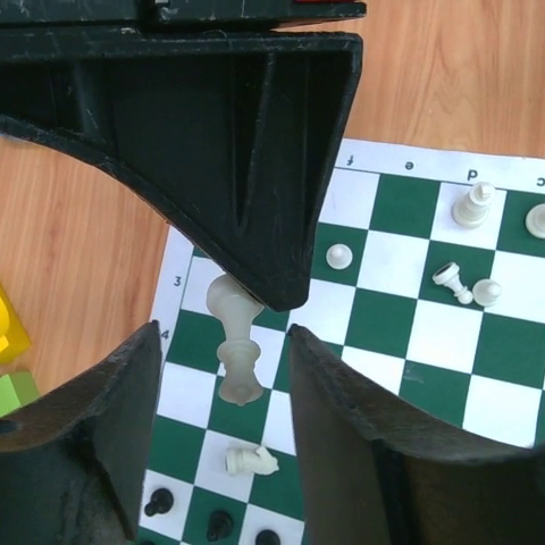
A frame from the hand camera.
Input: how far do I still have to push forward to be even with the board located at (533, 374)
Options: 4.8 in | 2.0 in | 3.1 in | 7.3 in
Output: 2.0 in
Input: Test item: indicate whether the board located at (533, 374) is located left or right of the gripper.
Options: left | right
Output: right
